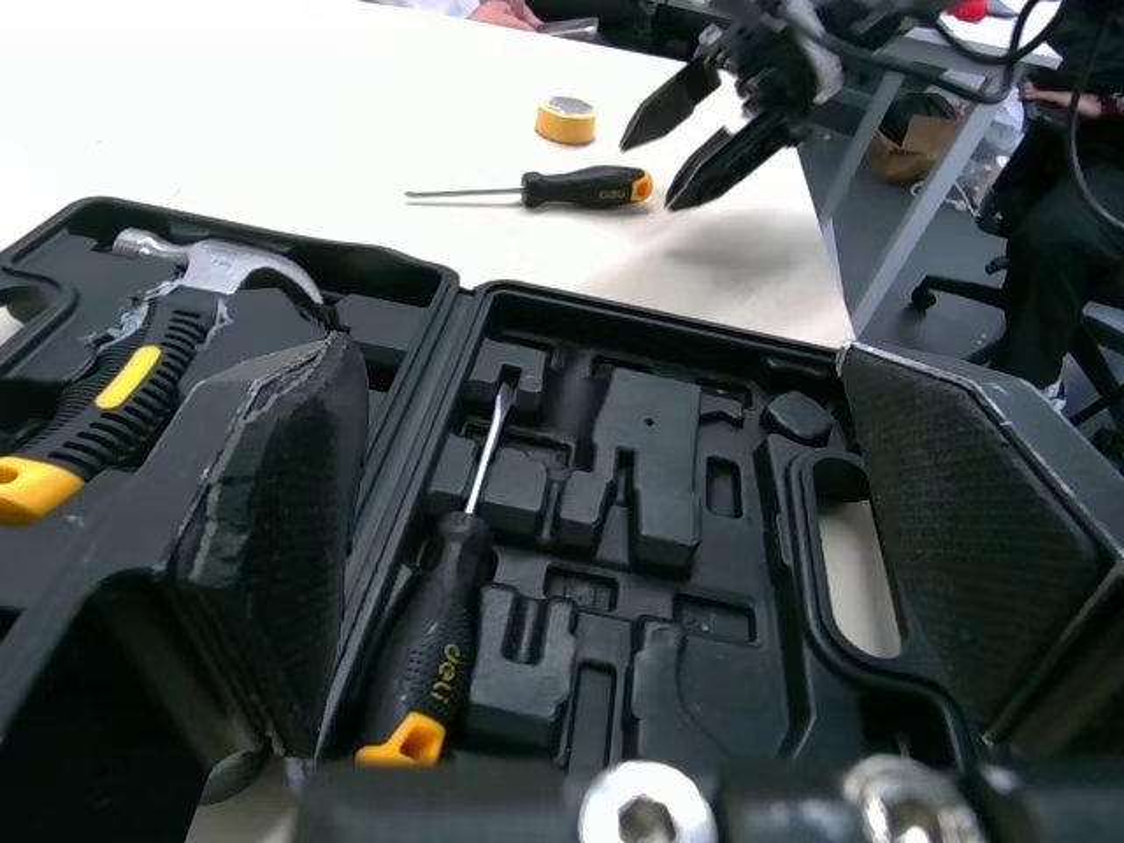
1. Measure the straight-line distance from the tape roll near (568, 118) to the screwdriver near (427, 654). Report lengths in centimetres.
43.4
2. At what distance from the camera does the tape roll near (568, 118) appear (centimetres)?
51.5
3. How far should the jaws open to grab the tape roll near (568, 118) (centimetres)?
4.4
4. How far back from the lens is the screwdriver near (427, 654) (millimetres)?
196
